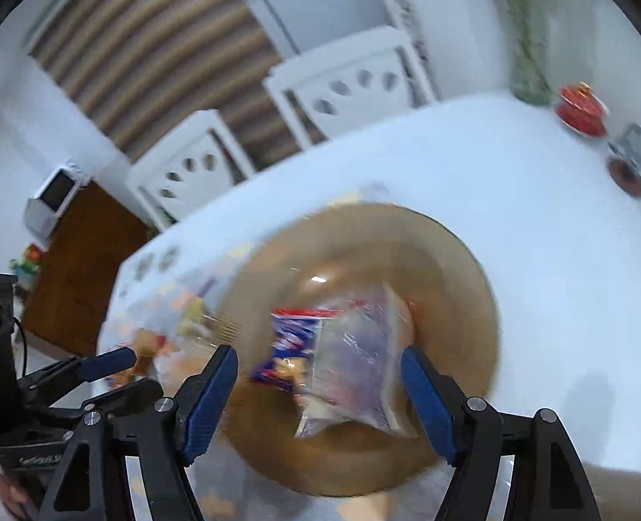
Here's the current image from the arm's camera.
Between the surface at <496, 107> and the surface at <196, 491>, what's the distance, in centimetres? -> ~82.6cm
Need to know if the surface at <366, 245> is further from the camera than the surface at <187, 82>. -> nope
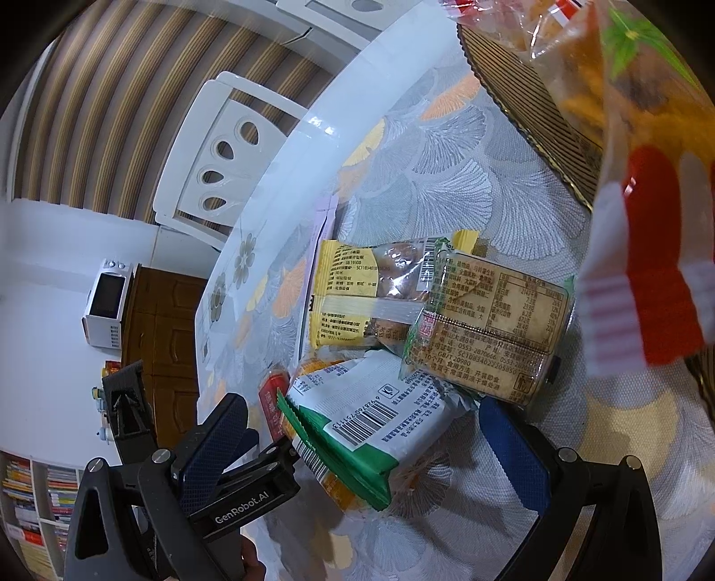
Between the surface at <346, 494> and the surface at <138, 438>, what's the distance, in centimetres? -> ~11.2cm
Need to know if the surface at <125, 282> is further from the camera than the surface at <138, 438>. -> yep
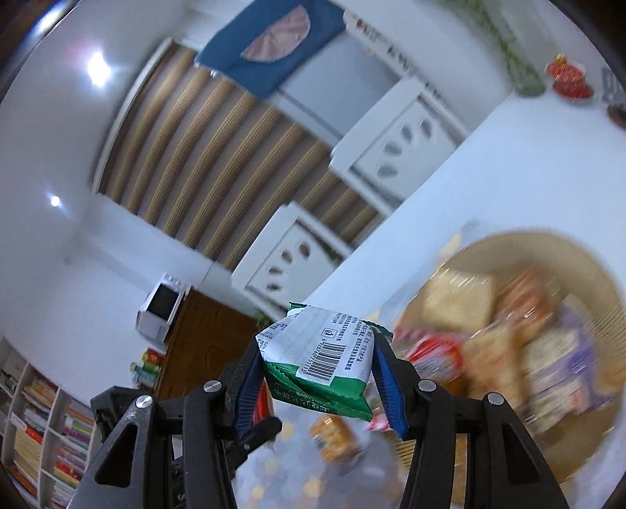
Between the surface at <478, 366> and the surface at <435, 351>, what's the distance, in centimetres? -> ~4.6cm
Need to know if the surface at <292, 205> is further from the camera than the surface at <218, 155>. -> nope
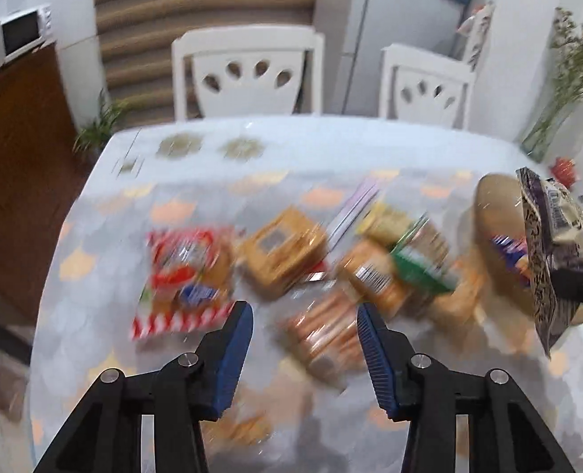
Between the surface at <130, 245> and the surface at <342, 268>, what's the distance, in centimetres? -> ~24.7cm
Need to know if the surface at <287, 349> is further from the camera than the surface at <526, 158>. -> nope
